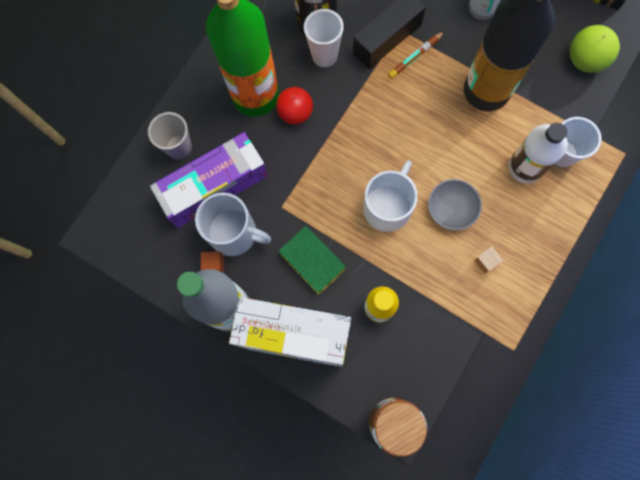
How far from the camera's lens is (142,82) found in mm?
2029

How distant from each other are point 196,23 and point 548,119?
137.1cm

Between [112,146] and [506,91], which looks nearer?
[506,91]

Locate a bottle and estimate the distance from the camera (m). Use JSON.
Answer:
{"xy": [381, 304], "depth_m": 0.946}

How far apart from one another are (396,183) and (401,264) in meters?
0.14

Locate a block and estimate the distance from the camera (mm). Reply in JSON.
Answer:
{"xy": [488, 260], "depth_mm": 1027}

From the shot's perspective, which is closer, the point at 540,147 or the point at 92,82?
the point at 540,147

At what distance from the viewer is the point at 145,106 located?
200.9 cm

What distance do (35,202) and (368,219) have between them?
1.33m

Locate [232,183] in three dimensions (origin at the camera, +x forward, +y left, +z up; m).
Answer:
(1.041, 0.149, 0.096)

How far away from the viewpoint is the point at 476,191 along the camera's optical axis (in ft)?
3.47

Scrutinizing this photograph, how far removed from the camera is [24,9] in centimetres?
210.1

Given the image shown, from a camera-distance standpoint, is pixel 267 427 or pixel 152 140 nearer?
pixel 152 140

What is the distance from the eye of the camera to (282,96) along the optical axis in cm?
108.0

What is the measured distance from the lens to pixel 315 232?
3.544ft

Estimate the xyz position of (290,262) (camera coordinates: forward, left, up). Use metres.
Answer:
(1.045, 0.050, -0.038)

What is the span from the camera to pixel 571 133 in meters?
1.07

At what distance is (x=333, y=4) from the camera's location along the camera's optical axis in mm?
1081

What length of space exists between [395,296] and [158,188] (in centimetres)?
43.5
